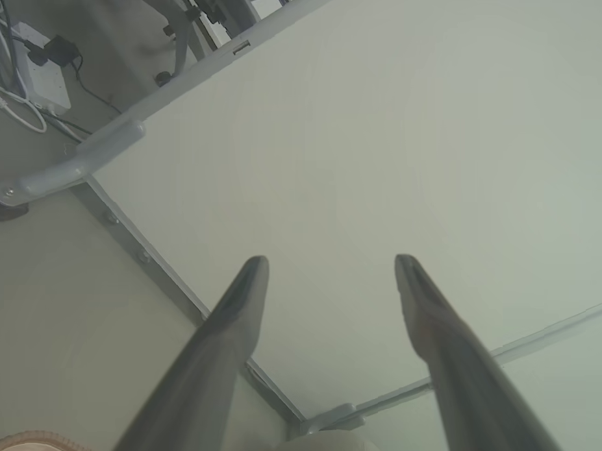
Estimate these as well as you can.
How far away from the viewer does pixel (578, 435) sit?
~96.5 cm
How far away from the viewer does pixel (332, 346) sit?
~84.9 cm
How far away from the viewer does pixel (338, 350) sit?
~85.4 cm
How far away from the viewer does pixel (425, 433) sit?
~98.7 cm
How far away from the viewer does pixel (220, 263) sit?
~75.4 cm
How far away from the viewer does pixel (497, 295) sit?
~74.8 cm
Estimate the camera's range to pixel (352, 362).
~87.1 cm
